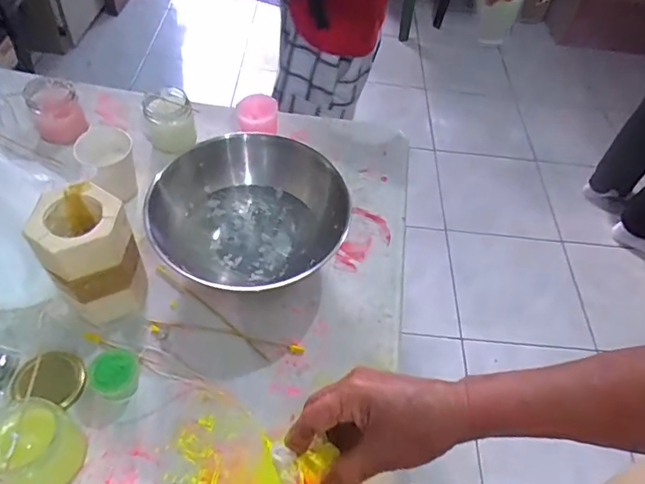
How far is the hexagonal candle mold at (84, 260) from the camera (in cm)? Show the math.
Opposite edges: (62, 188), (107, 322)
Physical size ≈ 15.6 cm
Size in pixels = √((107 - 62)² + (322 - 188)²) = 141 px
Focal length ≈ 490 px
Distance = focal length × physical size / size in pixels = 490 × 15.6 / 141 = 54.2 cm
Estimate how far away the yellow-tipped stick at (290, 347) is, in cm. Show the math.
Opposite edges: (149, 324), (304, 347)
Physical size ≈ 18.5 cm
Size in pixels = √((304 - 149)² + (347 - 324)²) = 157 px
Distance = focal length × physical size / size in pixels = 490 × 18.5 / 157 = 57.7 cm
